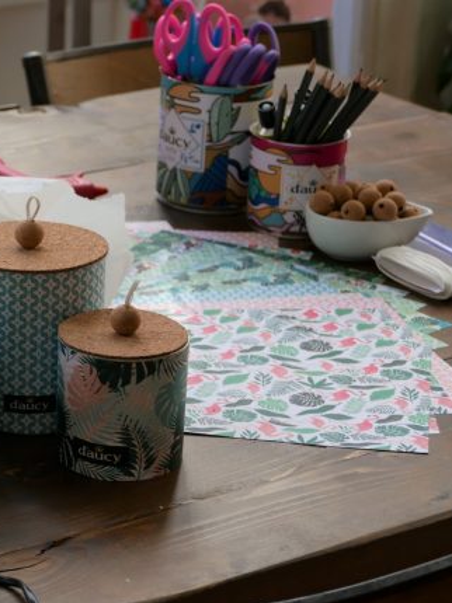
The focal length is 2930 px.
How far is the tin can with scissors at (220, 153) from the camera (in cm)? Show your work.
Edges: (213, 87), (213, 214)
Actual size across the line of sight ≈ 10.7 cm
Apparent size = 214 - 87 = 127 px
Distance from the camera = focal length * actual size / apparent size = 2930 * 10.7 / 127 = 246.9 cm
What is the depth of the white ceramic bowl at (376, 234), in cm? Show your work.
Edges: (304, 217), (433, 213)
Actual size across the line of sight ≈ 10.4 cm
Apparent size = sqrt((433 - 304)^2 + (217 - 213)^2) = 129 px
Distance from the camera = focal length * actual size / apparent size = 2930 * 10.4 / 129 = 236.2 cm
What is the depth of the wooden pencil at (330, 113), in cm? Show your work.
Edges: (344, 83), (309, 143)
Actual size across the line of sight ≈ 5.6 cm
Apparent size = sqrt((344 - 309)^2 + (143 - 83)^2) = 69 px
Distance from the camera = focal length * actual size / apparent size = 2930 * 5.6 / 69 = 237.8 cm
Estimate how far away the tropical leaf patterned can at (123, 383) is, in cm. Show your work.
Edges: (121, 305), (121, 481)
Actual size across the line of sight ≈ 12.0 cm
Apparent size = 481 - 305 = 176 px
Distance from the camera = focal length * actual size / apparent size = 2930 * 12.0 / 176 = 199.8 cm
